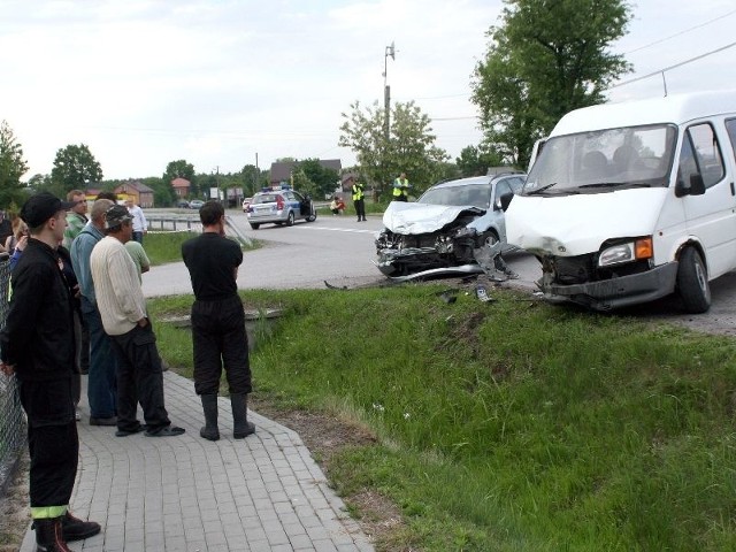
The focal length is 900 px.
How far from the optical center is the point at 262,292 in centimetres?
1416

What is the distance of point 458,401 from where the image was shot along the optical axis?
9.21m

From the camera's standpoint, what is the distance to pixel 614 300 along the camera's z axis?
8.66 metres

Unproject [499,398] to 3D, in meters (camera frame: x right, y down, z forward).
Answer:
(1.31, 1.21, 8.88)

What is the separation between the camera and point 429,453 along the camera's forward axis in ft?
26.1

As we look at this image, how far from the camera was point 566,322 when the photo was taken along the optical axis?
9.26 metres

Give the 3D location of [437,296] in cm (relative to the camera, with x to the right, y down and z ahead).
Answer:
(91, 26, 1172)

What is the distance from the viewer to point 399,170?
48.0m

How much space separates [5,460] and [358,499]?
8.48ft

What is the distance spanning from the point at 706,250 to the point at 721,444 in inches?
127

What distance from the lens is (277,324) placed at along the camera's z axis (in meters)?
13.2

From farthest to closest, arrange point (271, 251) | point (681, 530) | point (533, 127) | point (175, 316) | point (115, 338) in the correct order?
point (533, 127) > point (271, 251) > point (175, 316) > point (115, 338) > point (681, 530)

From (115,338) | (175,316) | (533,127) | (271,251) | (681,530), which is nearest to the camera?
(681,530)

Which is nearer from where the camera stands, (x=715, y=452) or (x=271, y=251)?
(x=715, y=452)

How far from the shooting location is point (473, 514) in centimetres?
568

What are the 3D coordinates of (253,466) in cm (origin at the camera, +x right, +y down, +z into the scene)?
(-82, 136, 642)

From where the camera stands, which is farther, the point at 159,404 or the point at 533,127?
the point at 533,127

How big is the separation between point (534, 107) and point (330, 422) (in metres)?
39.5

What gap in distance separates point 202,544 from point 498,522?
1926 millimetres

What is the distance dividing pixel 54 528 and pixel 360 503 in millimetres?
1819

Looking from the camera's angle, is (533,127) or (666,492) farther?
(533,127)

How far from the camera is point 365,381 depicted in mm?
10719

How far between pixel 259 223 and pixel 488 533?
101 feet
